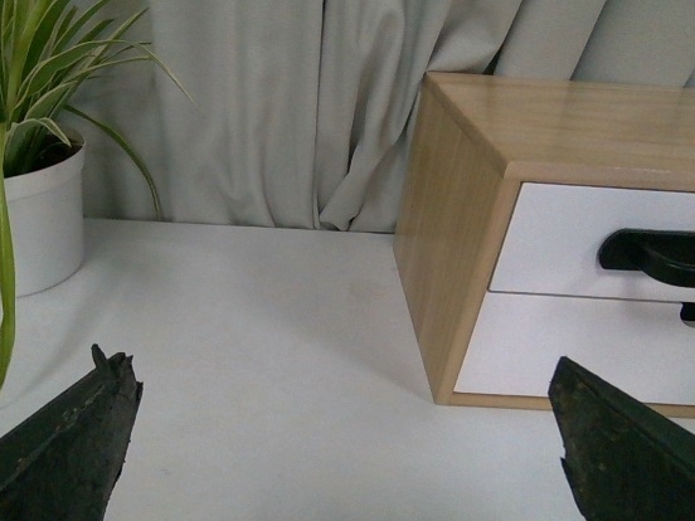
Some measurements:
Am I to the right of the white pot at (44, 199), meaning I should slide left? yes
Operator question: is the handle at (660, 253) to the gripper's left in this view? no
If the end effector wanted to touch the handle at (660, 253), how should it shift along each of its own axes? 21.7 centimeters to the right / 6.9 centimeters down / 19.4 centimeters forward
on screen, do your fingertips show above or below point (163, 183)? below
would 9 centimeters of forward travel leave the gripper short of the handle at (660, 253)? yes
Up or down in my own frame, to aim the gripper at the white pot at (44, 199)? down
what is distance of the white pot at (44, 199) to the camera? 45.7 centimeters
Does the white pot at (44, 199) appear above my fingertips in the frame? yes
